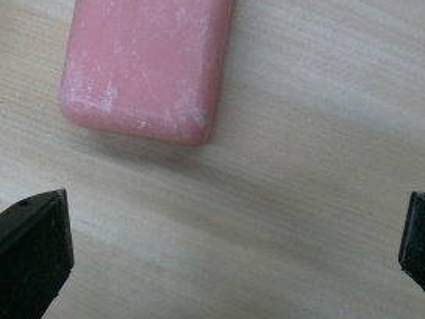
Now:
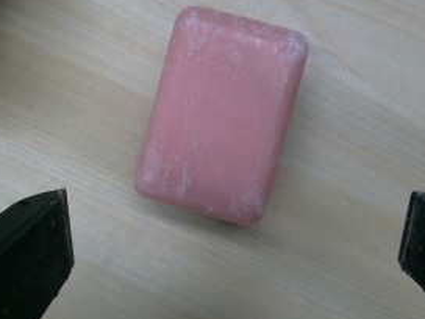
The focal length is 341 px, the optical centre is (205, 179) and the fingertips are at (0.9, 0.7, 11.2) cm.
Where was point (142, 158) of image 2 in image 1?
[64, 75]
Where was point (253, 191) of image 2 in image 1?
[188, 96]
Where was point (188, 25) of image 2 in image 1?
out of view
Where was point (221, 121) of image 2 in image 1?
[145, 21]
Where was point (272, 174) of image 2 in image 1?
[211, 79]
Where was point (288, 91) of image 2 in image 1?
out of view
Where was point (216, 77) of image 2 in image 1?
out of view
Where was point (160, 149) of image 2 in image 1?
[80, 60]
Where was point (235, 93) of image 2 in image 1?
out of view
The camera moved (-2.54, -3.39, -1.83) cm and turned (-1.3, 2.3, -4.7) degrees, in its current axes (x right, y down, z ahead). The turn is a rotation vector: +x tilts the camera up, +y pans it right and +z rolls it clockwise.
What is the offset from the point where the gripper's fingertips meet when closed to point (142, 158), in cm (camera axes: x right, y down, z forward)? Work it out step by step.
Match in image 1: (64, 75)
Lens distortion: small
Without the rotation = (64, 75) rotated by (1.3, -2.3, 4.7) degrees = (56, 53)
Parallax in y = 53 − 158 = -105 px
Pixels from centre = 53 − 179 = -126 px
Depth = (focal length × move down − pixels from centre × move ahead) / parallax = (341 × (-3.39) − (-126) × (-1.83)) / (-105) = (-1155.99 − 230.58) / (-105) = -1386.57 / (-105) = 13.2 cm
Right of the camera = (x − centre x) × depth / focal length = (142 − 205) × 13.2 / 341 = -2.4 cm
Down from the camera = (y − centre y) × depth / focal length = (158 − 179) × 13.2 / 341 = -0.8 cm
Offset = (right, down, depth) − fingertips = (-2.4, -0.8, 13.2) − (0.9, 0.7, 11.2) = (-3.3, -1.5, 2.0) cm
Between the fingers? no
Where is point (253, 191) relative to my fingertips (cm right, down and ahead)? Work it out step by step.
Match in image 1: (188, 96)
Lens distortion: small
Without the rotation = (188, 96) rotated by (1.3, -2.3, 4.7) degrees = (181, 86)
Parallax in y = 86 − 191 = -105 px
Pixels from centre = 86 − 179 = -93 px
Depth = (focal length × move down − pixels from centre × move ahead) / parallax = (341 × (-3.39) − (-93) × (-1.83)) / (-105) = (-1155.99 − 170.19) / (-105) = -1326.18 / (-105) = 12.6 cm
Right of the camera = (x − centre x) × depth / focal length = (253 − 205) × 12.6 / 341 = 1.8 cm
Down from the camera = (y − centre y) × depth / focal length = (191 − 179) × 12.6 / 341 = 0.4 cm
Offset = (right, down, depth) − fingertips = (1.8, 0.4, 12.6) − (0.9, 0.7, 11.2) = (0.9, -0.3, 1.4) cm
Between the fingers? maybe
